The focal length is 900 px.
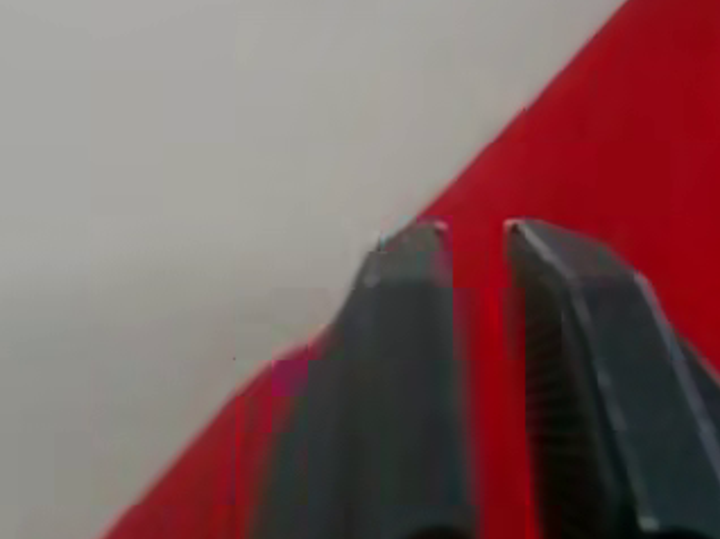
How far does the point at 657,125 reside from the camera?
0.557ft

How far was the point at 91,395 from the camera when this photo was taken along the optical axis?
0.137 meters

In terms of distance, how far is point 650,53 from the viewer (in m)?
0.184

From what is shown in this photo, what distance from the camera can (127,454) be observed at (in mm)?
132

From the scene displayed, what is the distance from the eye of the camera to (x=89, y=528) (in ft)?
0.407

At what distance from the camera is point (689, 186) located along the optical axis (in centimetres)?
16.1

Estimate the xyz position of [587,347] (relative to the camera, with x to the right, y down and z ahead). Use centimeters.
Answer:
(1.7, 0.6, 6.9)

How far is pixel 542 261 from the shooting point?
8.1cm

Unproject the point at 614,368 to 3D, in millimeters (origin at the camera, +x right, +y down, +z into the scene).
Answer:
(19, 7, 67)

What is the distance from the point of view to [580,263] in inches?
3.11

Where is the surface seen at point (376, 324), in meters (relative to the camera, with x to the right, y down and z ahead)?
(0.001, 0.004, 0.070)

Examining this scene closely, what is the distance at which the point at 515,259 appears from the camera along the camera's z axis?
90 millimetres
